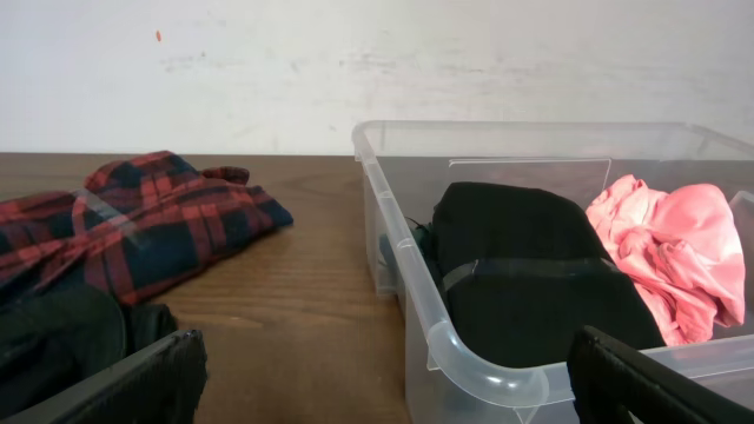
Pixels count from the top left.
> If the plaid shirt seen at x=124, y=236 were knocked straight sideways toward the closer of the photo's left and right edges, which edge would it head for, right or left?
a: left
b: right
a
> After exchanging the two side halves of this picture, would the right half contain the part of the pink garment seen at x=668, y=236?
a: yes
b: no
b
